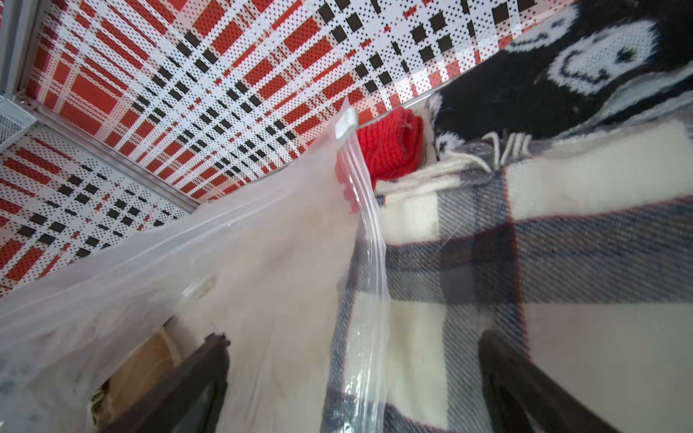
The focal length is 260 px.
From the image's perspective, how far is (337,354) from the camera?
0.218m

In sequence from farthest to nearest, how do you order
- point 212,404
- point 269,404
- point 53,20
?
point 53,20
point 269,404
point 212,404

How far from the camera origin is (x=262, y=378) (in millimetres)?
322

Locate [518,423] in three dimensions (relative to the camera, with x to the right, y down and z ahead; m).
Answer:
(0.053, 0.059, 0.079)

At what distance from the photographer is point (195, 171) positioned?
74.4 centimetres

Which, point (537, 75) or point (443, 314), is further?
point (537, 75)

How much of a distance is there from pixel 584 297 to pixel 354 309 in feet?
0.502

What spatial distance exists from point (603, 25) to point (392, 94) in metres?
0.304

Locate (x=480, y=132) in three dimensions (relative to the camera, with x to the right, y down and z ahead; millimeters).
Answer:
(130, -76, 244)

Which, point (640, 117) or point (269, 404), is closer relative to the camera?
point (640, 117)

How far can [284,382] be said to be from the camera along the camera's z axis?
0.983 ft

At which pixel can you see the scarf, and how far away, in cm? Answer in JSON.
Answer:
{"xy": [574, 230], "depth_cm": 14.3}

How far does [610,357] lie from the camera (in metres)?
0.122

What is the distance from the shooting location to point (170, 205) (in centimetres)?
81.3

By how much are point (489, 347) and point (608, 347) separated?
0.289 feet

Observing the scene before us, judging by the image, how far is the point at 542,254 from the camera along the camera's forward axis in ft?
0.486

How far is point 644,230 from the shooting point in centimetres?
12.6

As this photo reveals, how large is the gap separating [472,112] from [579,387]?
0.228m
